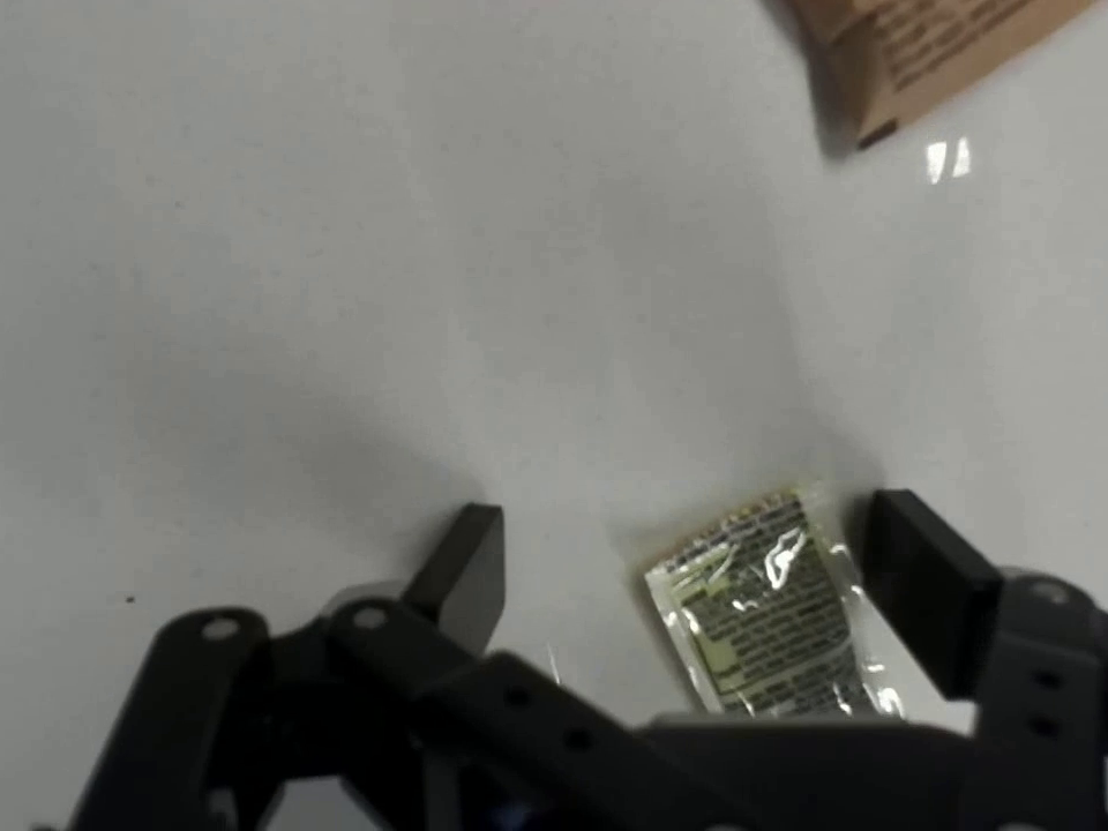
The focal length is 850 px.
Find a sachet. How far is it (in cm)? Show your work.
Position in the image: (765, 628)
Edges: (675, 652), (850, 598)
Span in the image = sqrt((850 - 675)^2 + (652 - 598)^2) = 183 px
Real span ≈ 3.7 cm
Distance = focal length * real span / span in the image = 850 * 3.7 / 183 = 17.2 cm
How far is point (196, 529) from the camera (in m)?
0.151
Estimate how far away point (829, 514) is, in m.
0.164
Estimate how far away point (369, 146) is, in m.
0.139
